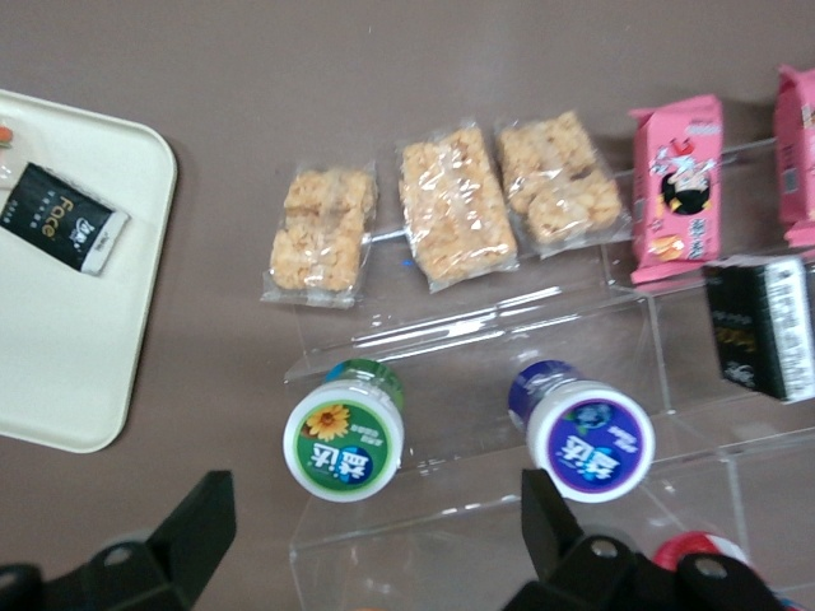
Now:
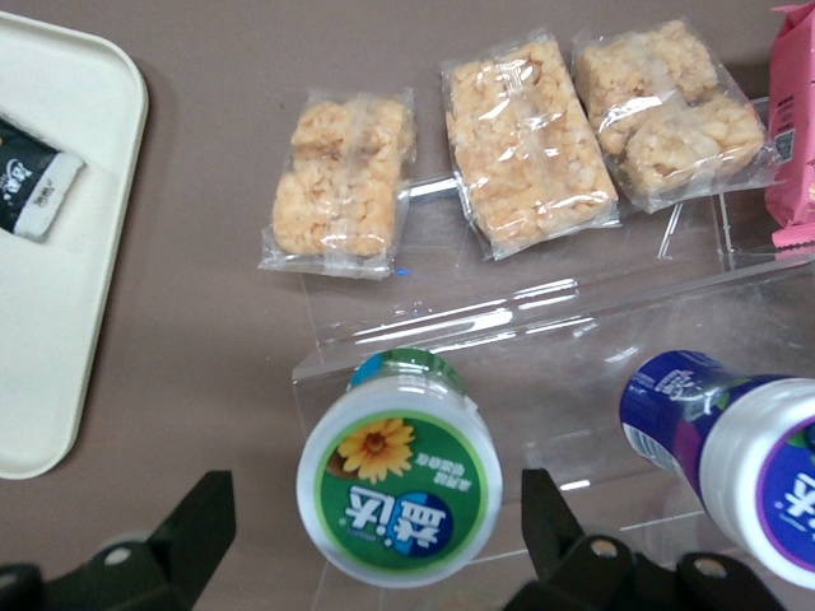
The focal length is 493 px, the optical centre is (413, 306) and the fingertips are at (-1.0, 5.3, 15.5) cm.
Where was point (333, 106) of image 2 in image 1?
[315, 176]
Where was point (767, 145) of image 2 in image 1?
[623, 212]
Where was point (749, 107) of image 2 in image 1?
[613, 182]
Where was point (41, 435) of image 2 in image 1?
[99, 421]
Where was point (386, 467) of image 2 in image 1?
[333, 432]
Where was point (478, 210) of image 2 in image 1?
[419, 256]
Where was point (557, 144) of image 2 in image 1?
[476, 208]
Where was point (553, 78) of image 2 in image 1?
[475, 157]
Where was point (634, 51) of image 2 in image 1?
[536, 136]
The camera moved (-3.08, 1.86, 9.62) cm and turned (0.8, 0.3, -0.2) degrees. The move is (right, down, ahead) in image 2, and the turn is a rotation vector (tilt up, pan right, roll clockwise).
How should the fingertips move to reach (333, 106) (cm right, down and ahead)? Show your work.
Same point in image 1: (315, 176)
Lens distortion: small
Without the rotation = (315, 176) rotated by (-0.8, -0.3, 0.2) degrees = (313, 183)
Parallax in y = 183 - 106 = 77 px
Pixels from centre = 183 - 306 = -123 px
Depth = (focal length * move down - pixels from centre * move ahead) / parallax = (493 * 1.86 - (-123) * 9.62) / 77 = (916.98 - (-1183.26)) / 77 = 2100.24 / 77 = 27.3 cm
Right of the camera = (x - centre x) * depth / focal length = (333 - 413) * 27.3 / 493 = -4.4 cm
Down from the camera = (y - centre y) * depth / focal length = (106 - 306) * 27.3 / 493 = -11.1 cm
Offset = (right, down, depth) - fingertips = (-4.4, -11.1, 27.3) - (-1.0, 5.3, 15.5) = (-3.4, -16.4, 11.8) cm
Is that point where the fingertips would close? no
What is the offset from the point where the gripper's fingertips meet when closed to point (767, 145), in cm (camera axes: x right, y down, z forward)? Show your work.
Same point in image 1: (623, 212)
Lens distortion: small
Without the rotation = (623, 212) rotated by (-0.8, -0.3, 0.2) degrees = (620, 220)
Parallax in x = 620 - 767 = -147 px
Pixels from centre = 620 - 413 = 207 px
Depth = (focal length * move right - pixels from centre * move ahead) / parallax = (493 * (-3.08) - 207 * 9.62) / (-147) = (-1518.44 - 1991.34) / (-147) = -3509.78 / (-147) = 23.9 cm
Right of the camera ≈ 17.4 cm
Down from the camera ≈ -7.9 cm
Offset = (right, down, depth) - fingertips = (17.4, -7.9, 23.9) - (-1.0, 5.3, 15.5) = (18.4, -13.2, 8.4) cm
Is that point where the fingertips would close? no
